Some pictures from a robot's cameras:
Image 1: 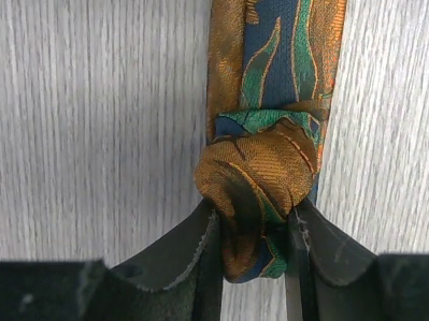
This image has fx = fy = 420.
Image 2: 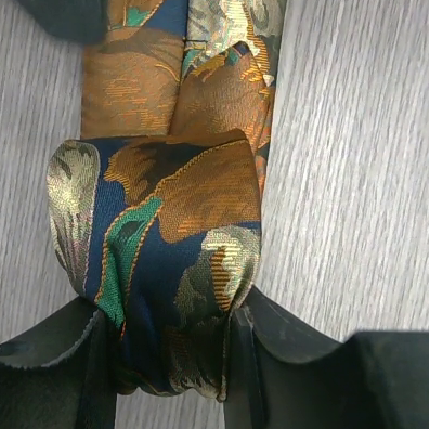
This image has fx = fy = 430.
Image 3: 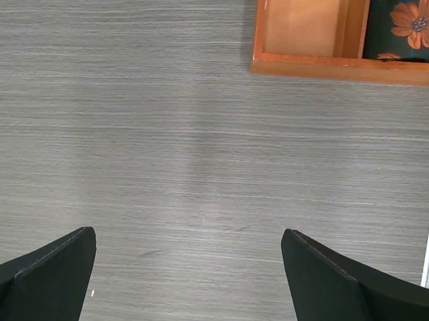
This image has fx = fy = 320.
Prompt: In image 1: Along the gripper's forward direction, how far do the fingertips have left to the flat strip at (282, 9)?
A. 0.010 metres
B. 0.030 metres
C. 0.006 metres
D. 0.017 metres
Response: B. 0.030 metres

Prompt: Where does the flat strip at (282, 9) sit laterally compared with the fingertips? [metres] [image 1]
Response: Right: 0.008 metres.

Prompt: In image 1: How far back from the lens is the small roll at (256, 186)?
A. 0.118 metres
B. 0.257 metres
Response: A. 0.118 metres

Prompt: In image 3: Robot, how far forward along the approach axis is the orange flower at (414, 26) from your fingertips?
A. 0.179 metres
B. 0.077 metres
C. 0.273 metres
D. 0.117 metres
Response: A. 0.179 metres

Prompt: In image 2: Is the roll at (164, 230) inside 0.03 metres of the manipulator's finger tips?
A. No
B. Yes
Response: A. No

